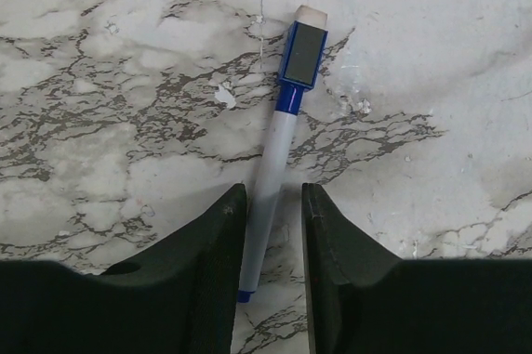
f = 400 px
Question: Is the blue cap seen at (x=247, y=295) inside 2 cm of the manipulator's finger tips?
Answer: nope

Question: Does the white pen seen at (x=308, y=32) lie left or right of the jaws?
Answer: right

